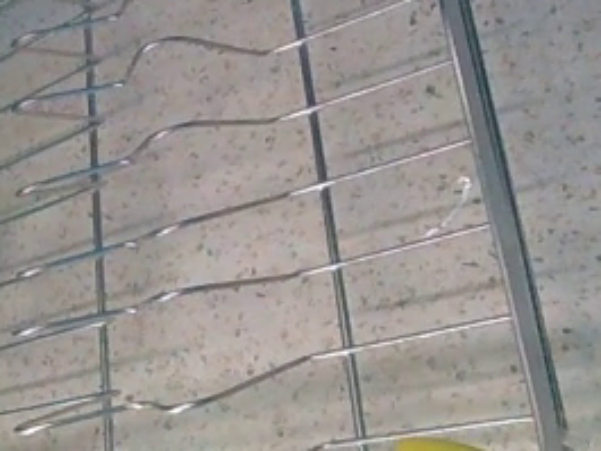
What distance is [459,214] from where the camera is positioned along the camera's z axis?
0.332 metres

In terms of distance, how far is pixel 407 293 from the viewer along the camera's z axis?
33.5cm

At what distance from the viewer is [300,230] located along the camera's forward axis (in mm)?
362

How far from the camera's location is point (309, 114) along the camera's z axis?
36.4cm

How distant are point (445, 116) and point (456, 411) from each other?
10.6cm

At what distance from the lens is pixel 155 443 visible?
376mm

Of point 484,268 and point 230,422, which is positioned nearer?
point 484,268

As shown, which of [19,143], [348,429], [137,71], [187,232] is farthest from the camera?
[19,143]

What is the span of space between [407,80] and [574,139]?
0.067 m

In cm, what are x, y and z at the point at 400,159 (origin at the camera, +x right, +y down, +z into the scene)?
(3.5, -2.4, 32.6)

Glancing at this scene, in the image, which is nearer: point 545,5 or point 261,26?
point 545,5

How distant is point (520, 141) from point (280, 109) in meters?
0.101

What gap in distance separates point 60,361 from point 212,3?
0.183 metres

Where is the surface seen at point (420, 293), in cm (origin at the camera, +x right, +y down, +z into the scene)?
(4.2, 2.4, 33.3)

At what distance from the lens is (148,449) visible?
37.6 centimetres

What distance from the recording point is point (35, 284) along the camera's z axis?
1.411 ft

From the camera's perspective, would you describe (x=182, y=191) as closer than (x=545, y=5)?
No

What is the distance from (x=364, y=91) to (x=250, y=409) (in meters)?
0.132

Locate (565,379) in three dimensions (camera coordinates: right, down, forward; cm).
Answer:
(8.3, 4.8, 30.4)

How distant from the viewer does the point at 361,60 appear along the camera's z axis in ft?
1.191

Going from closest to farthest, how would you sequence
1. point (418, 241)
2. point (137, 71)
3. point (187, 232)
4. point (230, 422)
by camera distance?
point (418, 241) → point (230, 422) → point (187, 232) → point (137, 71)

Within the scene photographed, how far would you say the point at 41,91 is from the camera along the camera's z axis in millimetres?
457

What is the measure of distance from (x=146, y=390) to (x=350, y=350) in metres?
0.108
